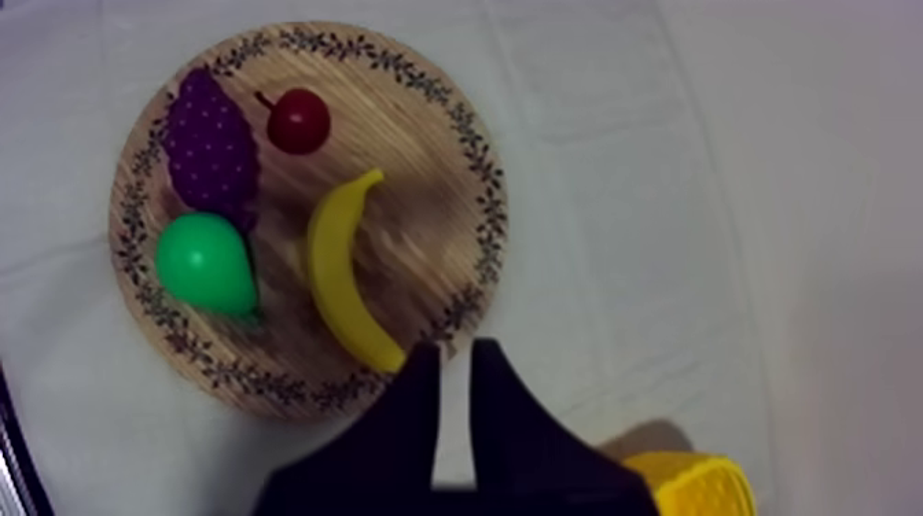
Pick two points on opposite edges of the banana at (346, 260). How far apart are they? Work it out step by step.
Real size ≈ 12.1 cm
Edge pixels: (338, 187), (359, 360)
Size in the image = sqrt((359 - 338)^2 + (360 - 187)^2) = 174 px
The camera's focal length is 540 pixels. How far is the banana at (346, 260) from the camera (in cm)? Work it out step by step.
Distance from the camera = focal length * real size / size in the image = 540 * 12.1 / 174 = 37.6 cm
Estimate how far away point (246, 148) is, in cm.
33.4
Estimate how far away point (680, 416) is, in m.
0.473
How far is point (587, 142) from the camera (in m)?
0.459
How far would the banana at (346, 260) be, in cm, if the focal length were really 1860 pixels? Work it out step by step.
Distance from the camera = focal length * real size / size in the image = 1860 * 12.1 / 174 = 129.3 cm
